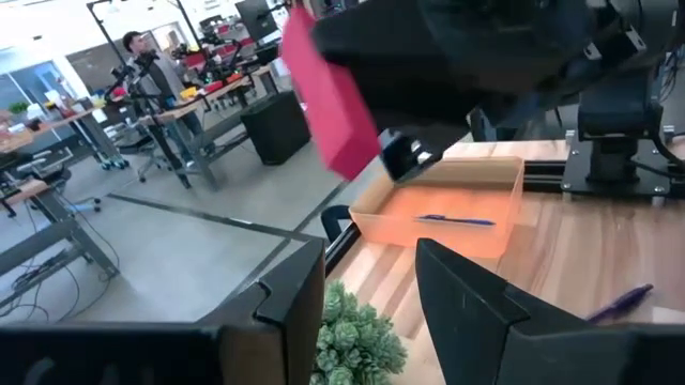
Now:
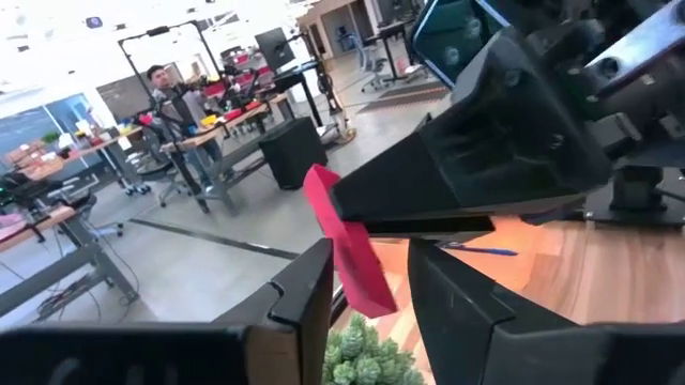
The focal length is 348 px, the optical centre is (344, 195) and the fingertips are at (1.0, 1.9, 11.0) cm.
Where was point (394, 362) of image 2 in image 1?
[372, 326]
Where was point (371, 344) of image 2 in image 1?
[350, 310]
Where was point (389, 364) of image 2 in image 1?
[366, 328]
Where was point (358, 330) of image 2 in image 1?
[336, 296]
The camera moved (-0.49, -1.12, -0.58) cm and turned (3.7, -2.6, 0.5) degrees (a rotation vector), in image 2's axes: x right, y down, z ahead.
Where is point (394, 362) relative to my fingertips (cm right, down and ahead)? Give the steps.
Match in image 1: (372, 326)
Lens distortion: small
With the camera's turn undone = (372, 326) rotated by (-3.7, 2.6, -0.5) degrees = (390, 353)
Parallax in y = 353 − 362 = -9 px, too small to triangulate
Estimated depth ≈ 32.6 cm
Right of the camera = (x − centre x) × depth ÷ focal length = (394 − 344) × 32.6 ÷ 348 = 4.7 cm
Down from the camera = (y − centre y) × depth ÷ focal length = (362 − 195) × 32.6 ÷ 348 = 15.6 cm
Offset = (right, down, depth) − fingertips = (4.7, 15.6, 32.6) − (1.0, 1.9, 11.0) = (3.7, 13.7, 21.6) cm
Is that point where the fingertips would close? no
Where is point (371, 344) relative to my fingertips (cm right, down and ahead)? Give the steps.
Match in image 1: (350, 310)
Lens distortion: small
With the camera's turn undone = (350, 310) rotated by (-3.7, 2.6, -0.5) degrees = (367, 336)
Parallax in y = 336 − 344 = -8 px, too small to triangulate
Estimated depth ≈ 34.2 cm
Right of the camera ≈ 2.7 cm
Down from the camera ≈ 14.8 cm
Offset = (right, down, depth) − fingertips = (2.7, 14.8, 34.2) − (1.0, 1.9, 11.0) = (1.7, 12.9, 23.2) cm
Is that point where the fingertips would close? no
